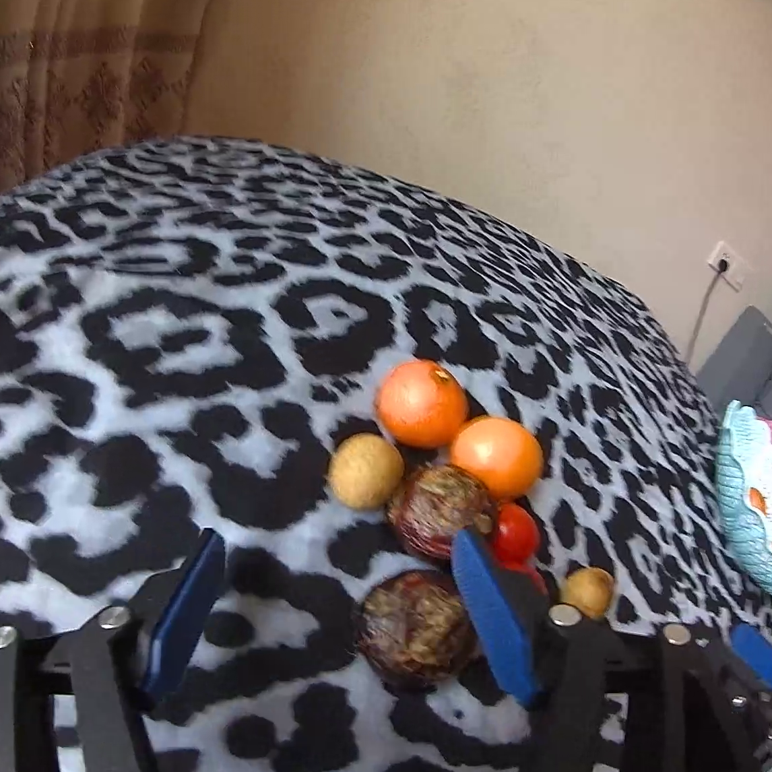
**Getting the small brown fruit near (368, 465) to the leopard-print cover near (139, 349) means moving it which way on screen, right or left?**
Left

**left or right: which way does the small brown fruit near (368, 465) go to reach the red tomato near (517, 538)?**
Right

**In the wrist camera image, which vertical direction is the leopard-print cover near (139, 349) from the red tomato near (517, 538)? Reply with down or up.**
Up

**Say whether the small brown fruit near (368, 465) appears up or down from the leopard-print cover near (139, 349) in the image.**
Down

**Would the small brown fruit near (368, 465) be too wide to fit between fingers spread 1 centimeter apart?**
Yes

